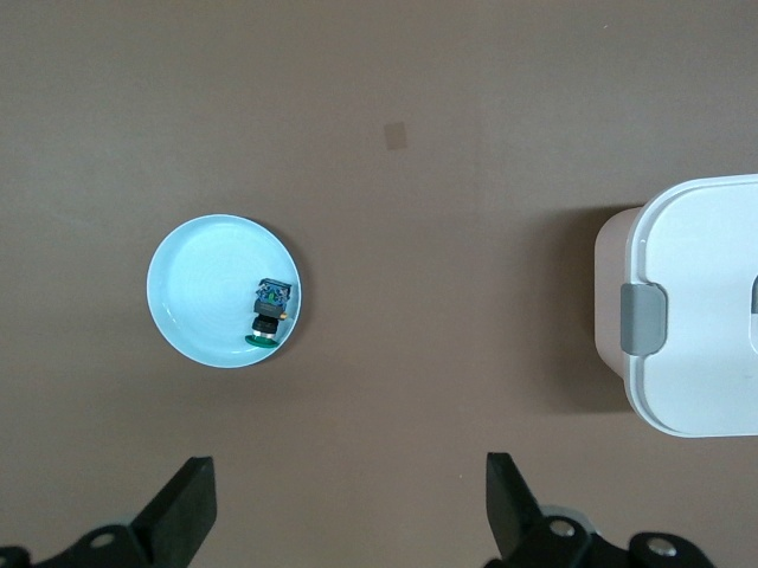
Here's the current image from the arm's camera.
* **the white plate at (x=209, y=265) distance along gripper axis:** 39.5 centimetres.
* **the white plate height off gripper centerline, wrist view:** 5.6 centimetres up.
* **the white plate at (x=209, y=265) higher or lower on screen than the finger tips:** Higher.
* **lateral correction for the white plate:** 20.0 centimetres to the left.
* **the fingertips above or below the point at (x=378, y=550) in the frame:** Above.
